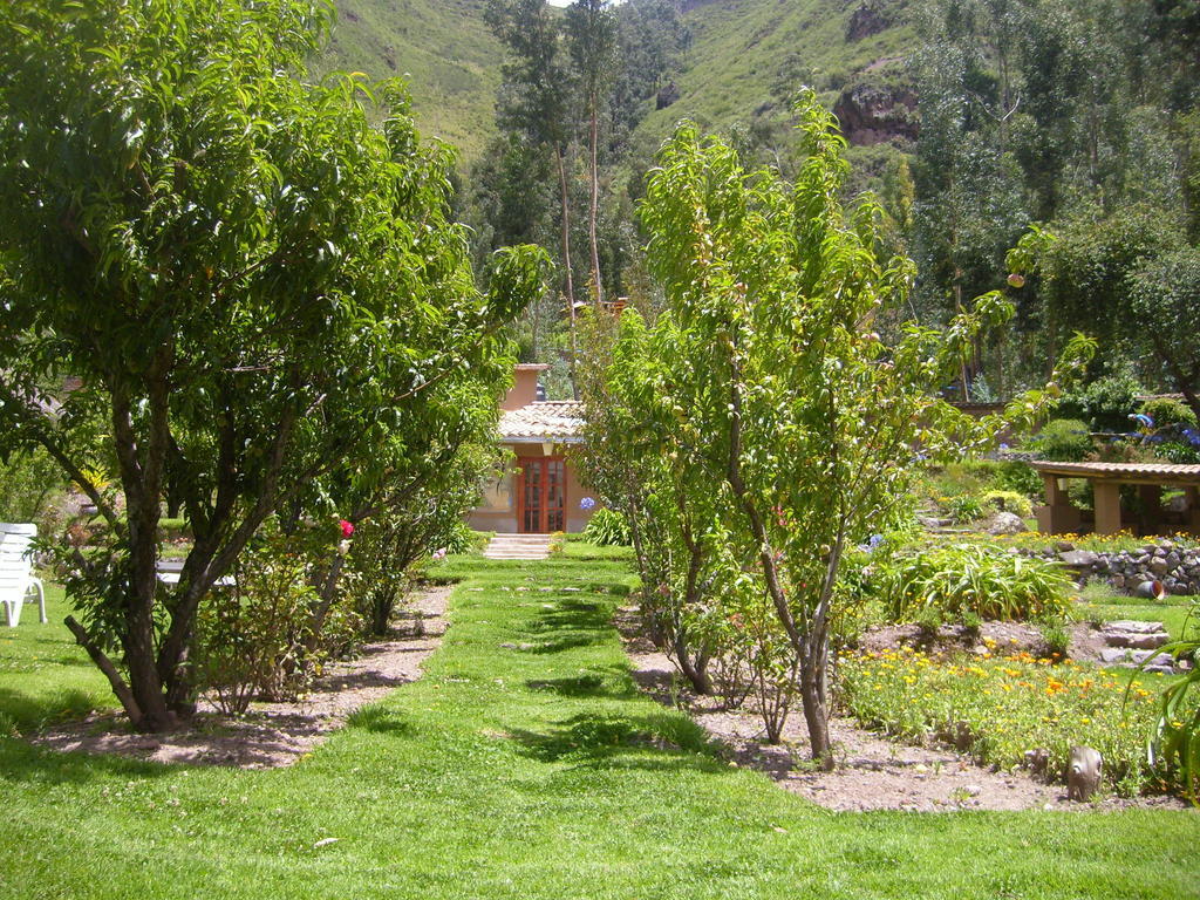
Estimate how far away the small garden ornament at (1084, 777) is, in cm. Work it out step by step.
Edges: (1086, 746), (1082, 802)
Real span ≈ 31.3 cm
Span in pixels = √((1086 − 1082)² + (802 − 746)²) = 56 px
Focal length ≈ 1050 px
Distance from the camera = focal length × real span / span in pixels = 1050 × 31.3 / 56 = 586.9 cm
